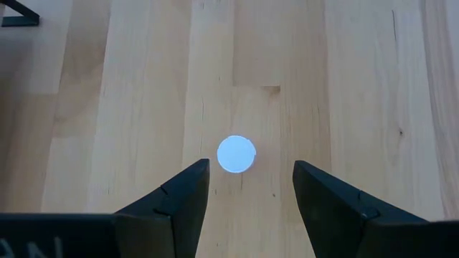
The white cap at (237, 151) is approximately 2.7 cm in width.
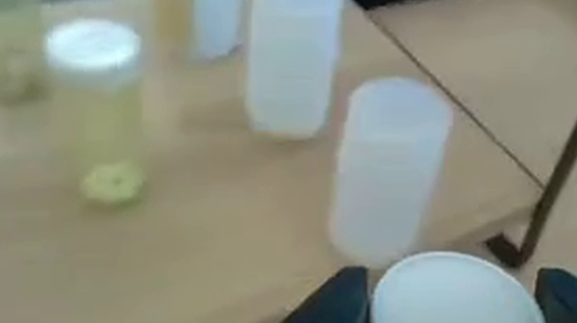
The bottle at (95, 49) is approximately 2.5 cm in width.
